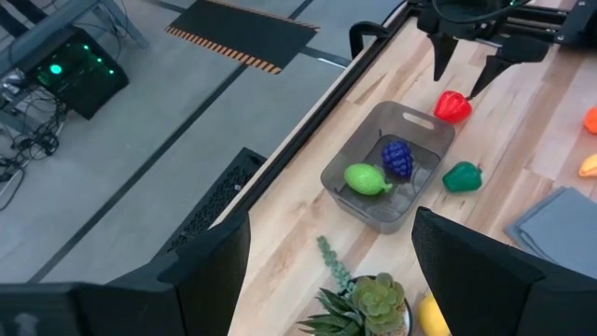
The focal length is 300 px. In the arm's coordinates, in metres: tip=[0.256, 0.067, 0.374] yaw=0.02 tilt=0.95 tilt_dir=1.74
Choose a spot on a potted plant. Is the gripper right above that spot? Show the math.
Potted plant: pixel (367, 309)
Going straight down, the gripper lands at: (364, 325)
Error right in the image ≈ 0.006 m
Error up in the image ≈ 0.018 m
Image right, in the arm's axes = (cos(yaw), sin(yaw)) = (cos(0.02), sin(0.02)) = (1.000, 0.020)
Image up, in the arm's axes = (-sin(yaw), cos(yaw)) = (-0.020, 1.000)
Move = error right × image right + error up × image up = 0.006 × (1.000, 0.020) + 0.018 × (-0.020, 1.000) = (0.006, 0.018) m
Target = tip + move = (0.256, 0.067) + (0.006, 0.018) = (0.262, 0.085) m
Distance to move = √(0.006² + 0.018²) = 0.019 m
Lined up (within 0.02 m)? 0.019 < 0.02, so yes
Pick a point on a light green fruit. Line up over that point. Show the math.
Light green fruit: pixel (364, 176)
Going straight down, the gripper lands at: (364, 325)
Error right in the image ≈ 0.023 m
Error up in the image ≈ 0.222 m
Image right, in the arm's axes = (cos(yaw), sin(yaw)) = (cos(0.02), sin(0.02)) = (1.000, 0.020)
Image up, in the arm's axes = (-sin(yaw), cos(yaw)) = (-0.020, 1.000)
Move = error right × image right + error up × image up = 0.023 × (1.000, 0.020) + 0.222 × (-0.020, 1.000) = (0.019, 0.222) m
Target = tip + move = (0.256, 0.067) + (0.019, 0.222) = (0.275, 0.289) m
Distance to move = √(0.019² + 0.222²) = 0.223 m
Lined up to begin with (within 0.02 m)? 0.223 ≥ 0.02, so no
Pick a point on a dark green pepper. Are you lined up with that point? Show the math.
Dark green pepper: pixel (461, 178)
Going straight down, the gripper lands at: (364, 325)
Error right in the image ≈ 0.169 m
Error up in the image ≈ 0.201 m
Image right, in the arm's axes = (cos(yaw), sin(yaw)) = (cos(0.02), sin(0.02)) = (1.000, 0.020)
Image up, in the arm's axes = (-sin(yaw), cos(yaw)) = (-0.020, 1.000)
Move = error right × image right + error up × image up = 0.169 × (1.000, 0.020) + 0.201 × (-0.020, 1.000) = (0.165, 0.204) m
Target = tip + move = (0.256, 0.067) + (0.165, 0.204) = (0.421, 0.271) m
Distance to move = √(0.165² + 0.204²) = 0.262 m
Lined up (within 0.02 m)? 0.262 ≥ 0.02, so no
